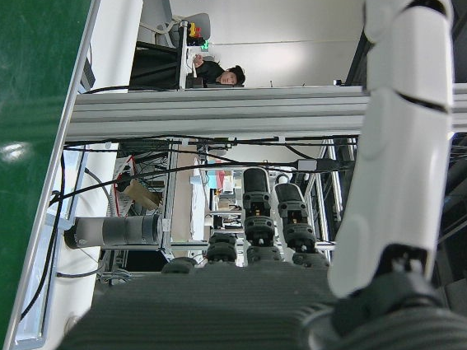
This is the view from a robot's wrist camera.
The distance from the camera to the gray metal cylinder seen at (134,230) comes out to 95 cm.
